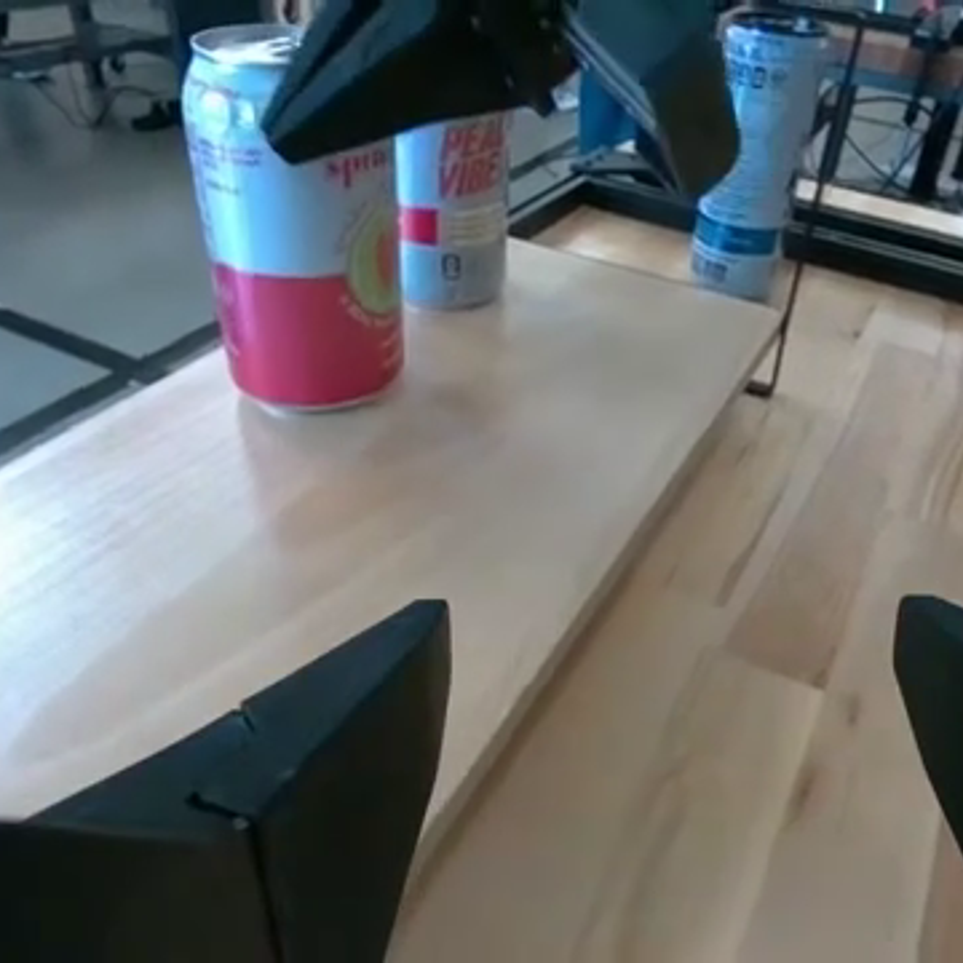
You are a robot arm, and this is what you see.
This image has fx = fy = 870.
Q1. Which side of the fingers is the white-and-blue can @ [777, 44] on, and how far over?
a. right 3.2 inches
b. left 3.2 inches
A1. a. right 3.2 inches

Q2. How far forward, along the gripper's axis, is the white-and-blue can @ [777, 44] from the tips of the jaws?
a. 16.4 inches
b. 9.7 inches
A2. a. 16.4 inches

